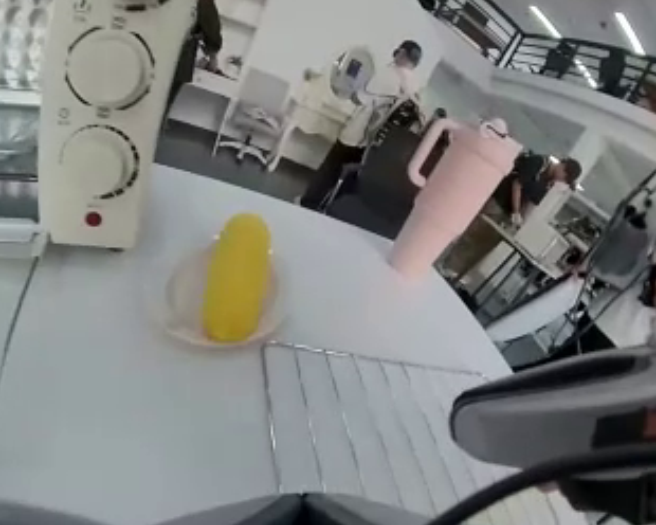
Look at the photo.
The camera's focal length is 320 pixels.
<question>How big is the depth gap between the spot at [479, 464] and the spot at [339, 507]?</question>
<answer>18.0 cm</answer>
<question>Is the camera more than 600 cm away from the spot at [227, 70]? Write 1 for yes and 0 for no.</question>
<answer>0</answer>
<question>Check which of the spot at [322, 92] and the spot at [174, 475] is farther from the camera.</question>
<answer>the spot at [322, 92]</answer>
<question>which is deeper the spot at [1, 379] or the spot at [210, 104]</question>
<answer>the spot at [210, 104]</answer>
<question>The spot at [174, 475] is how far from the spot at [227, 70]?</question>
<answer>360.7 cm</answer>
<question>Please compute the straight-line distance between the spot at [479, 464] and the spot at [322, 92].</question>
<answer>371.2 cm</answer>
